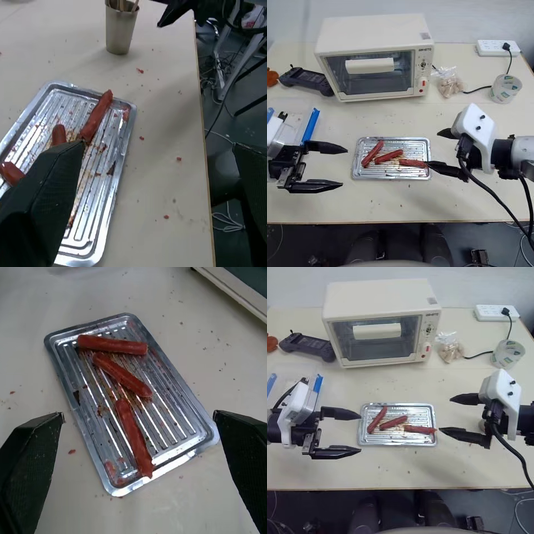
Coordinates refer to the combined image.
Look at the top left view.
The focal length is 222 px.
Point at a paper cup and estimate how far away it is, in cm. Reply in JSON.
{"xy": [120, 27], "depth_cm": 39.4}
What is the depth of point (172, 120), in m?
0.35
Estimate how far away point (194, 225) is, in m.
0.25
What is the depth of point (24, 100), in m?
0.32
